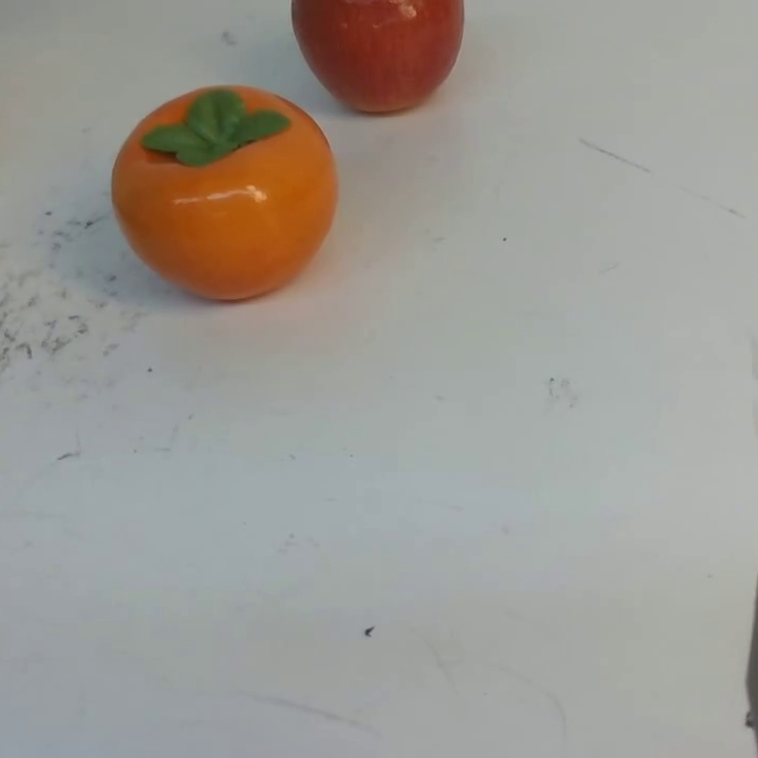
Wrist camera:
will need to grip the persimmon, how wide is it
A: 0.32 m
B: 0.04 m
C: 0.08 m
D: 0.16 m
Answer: C
